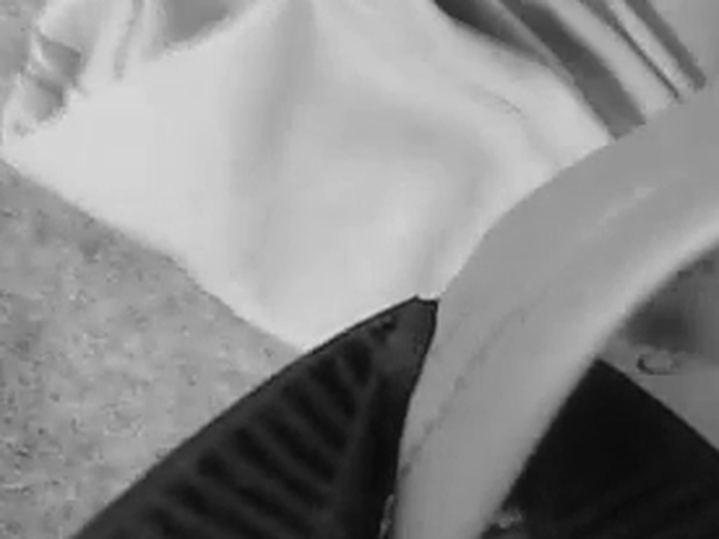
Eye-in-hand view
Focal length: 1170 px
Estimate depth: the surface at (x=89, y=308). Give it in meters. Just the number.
0.23
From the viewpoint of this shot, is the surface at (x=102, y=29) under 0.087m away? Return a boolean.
false
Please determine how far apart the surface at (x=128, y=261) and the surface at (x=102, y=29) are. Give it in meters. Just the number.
0.05
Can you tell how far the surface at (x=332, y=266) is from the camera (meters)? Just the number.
0.20
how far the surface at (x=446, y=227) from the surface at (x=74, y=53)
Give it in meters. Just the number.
0.07
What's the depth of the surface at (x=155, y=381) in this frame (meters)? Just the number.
0.24
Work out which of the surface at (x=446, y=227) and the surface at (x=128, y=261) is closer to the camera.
surface at (x=446, y=227)
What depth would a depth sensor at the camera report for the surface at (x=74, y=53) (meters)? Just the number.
0.20
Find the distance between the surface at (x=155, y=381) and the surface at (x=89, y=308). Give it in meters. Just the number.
0.02
